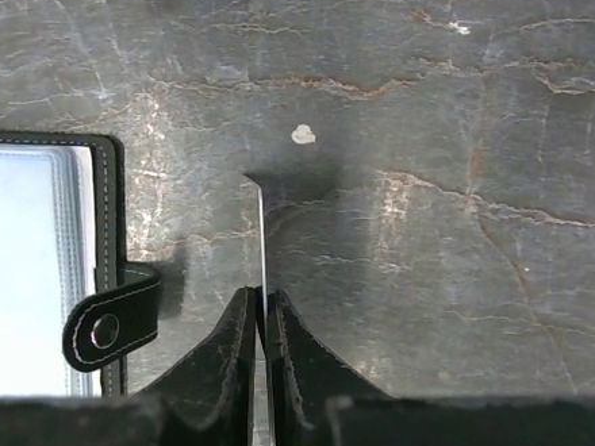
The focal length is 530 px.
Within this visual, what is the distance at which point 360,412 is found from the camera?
0.111 feet

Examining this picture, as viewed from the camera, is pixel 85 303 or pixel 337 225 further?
pixel 337 225

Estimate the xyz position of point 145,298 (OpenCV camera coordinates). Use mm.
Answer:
(-48, 24, 163)

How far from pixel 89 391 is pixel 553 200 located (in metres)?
0.168

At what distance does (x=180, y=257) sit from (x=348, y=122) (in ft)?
0.231

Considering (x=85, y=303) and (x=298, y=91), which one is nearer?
(x=85, y=303)

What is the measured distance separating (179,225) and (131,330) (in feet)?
0.126

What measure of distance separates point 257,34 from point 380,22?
37 mm

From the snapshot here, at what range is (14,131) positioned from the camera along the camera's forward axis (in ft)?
0.563

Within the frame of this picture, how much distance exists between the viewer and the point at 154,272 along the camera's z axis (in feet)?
0.575

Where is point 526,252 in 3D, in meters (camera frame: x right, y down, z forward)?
(0.073, 0.009, 0.171)

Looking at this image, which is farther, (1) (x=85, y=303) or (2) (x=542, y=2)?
(2) (x=542, y=2)

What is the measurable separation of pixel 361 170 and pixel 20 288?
124 mm

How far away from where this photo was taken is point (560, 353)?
0.579ft

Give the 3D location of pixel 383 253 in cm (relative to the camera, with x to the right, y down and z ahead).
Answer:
(2.8, 1.0, 17.3)

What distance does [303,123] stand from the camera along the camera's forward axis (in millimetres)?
168

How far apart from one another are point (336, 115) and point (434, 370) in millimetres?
91

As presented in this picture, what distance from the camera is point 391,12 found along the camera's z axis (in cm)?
16.1

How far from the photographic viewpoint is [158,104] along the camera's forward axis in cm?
16.9

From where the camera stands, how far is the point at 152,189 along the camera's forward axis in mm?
173

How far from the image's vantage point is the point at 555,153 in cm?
16.6
